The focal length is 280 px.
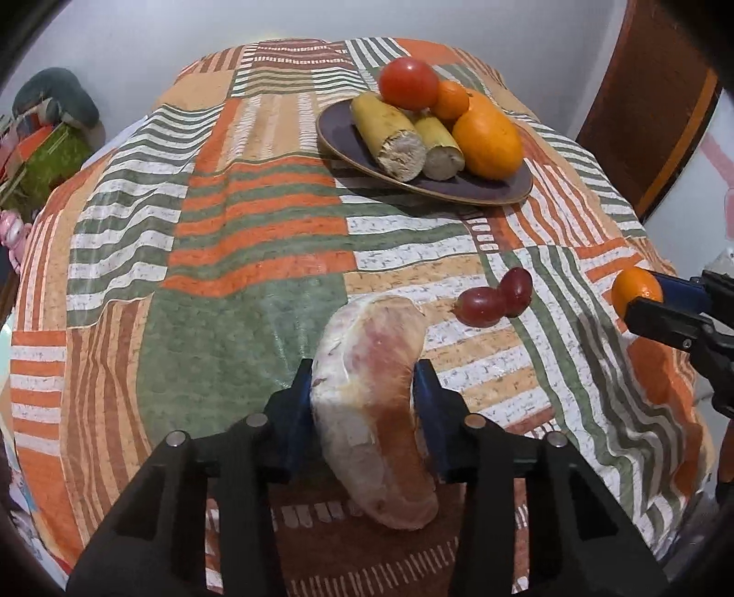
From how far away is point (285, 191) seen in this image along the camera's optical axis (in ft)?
0.554

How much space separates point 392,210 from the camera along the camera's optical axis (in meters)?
0.176

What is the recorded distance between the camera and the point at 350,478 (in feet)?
0.258

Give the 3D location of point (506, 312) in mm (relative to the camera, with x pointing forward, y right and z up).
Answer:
(138, 74, -8)

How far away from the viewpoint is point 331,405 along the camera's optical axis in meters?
0.089

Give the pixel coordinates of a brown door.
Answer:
(651, 106)

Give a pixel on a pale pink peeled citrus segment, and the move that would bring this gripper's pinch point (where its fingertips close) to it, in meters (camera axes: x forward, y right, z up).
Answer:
(371, 404), offset (-0.040, 0.001, -0.002)

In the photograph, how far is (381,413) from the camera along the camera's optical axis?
8.9 cm

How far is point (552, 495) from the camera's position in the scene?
44 millimetres

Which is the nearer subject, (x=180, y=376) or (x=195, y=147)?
(x=180, y=376)

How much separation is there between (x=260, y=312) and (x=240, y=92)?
0.347 metres

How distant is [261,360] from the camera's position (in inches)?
4.63

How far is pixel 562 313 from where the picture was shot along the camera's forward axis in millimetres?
144

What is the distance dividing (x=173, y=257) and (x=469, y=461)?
181 millimetres

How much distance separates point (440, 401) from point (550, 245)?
0.528 feet

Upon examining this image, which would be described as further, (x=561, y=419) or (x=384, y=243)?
(x=384, y=243)

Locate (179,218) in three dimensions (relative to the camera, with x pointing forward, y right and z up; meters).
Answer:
(0.157, -0.130, 0.053)

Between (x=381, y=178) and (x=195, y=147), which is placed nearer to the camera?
(x=381, y=178)
